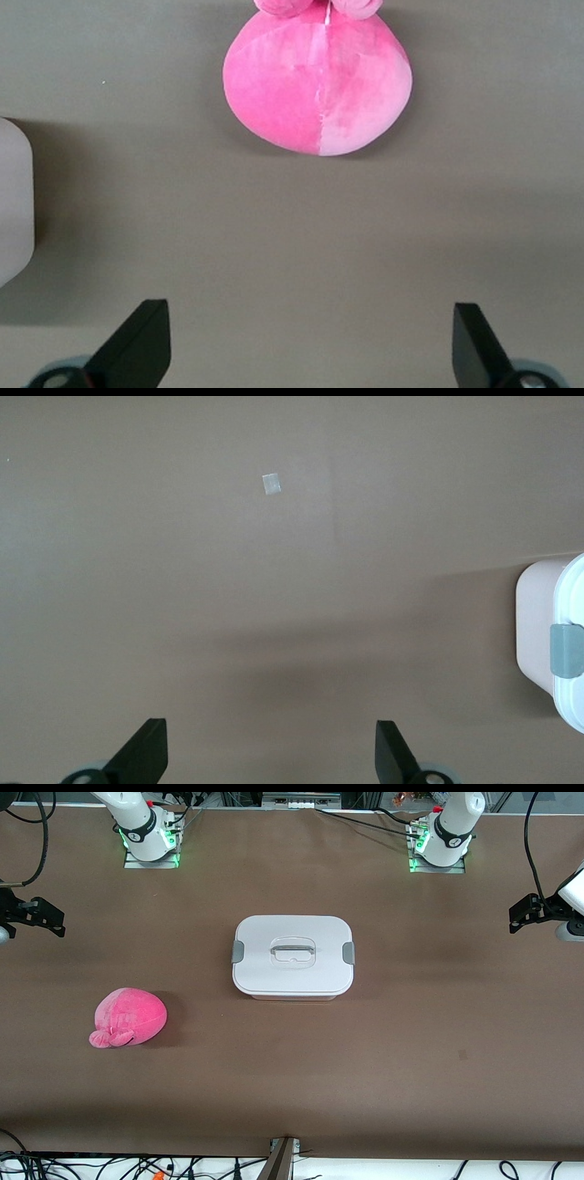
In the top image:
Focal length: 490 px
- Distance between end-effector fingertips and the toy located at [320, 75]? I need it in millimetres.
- ~291 mm
